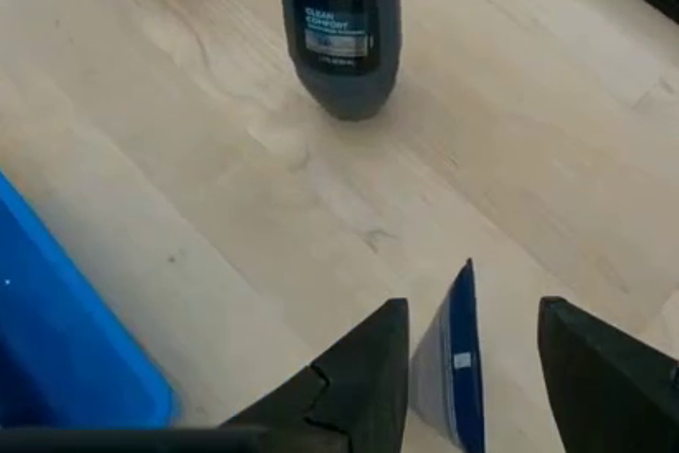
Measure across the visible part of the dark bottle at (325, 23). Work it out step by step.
Physical size ≈ 4.3 cm
Edge pixels: (284, 23), (398, 23)
Size in the image = 398 − 284 = 114 px
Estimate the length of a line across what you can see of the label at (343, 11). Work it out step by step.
Physical size ≈ 3.0 cm
Edge pixels: (294, 11), (377, 11)
Size in the image = 377 − 294 = 83 px
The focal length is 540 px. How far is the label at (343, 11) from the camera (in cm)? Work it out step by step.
Distance from the camera = focal length × physical size ÷ size in the image = 540 × 3.0 ÷ 83 = 19.5 cm
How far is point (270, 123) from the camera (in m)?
0.25
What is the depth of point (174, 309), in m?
0.22
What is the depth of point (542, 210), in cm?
24.2
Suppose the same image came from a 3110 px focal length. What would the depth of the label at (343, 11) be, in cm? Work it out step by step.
Distance from the camera = focal length × physical size ÷ size in the image = 3110 × 3.0 ÷ 83 = 112.4 cm
